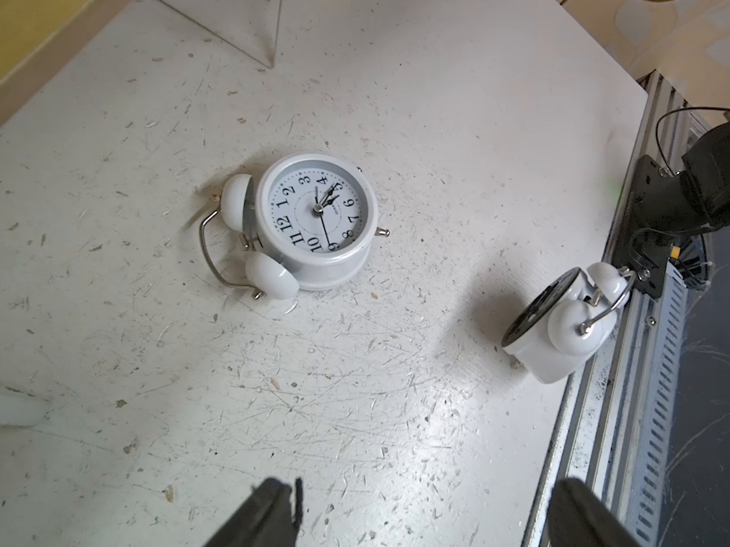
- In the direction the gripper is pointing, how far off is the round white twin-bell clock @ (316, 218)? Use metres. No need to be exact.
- 0.19 m
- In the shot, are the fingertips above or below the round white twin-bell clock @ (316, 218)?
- below
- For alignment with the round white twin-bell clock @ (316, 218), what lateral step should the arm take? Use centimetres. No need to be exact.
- left by 7 cm
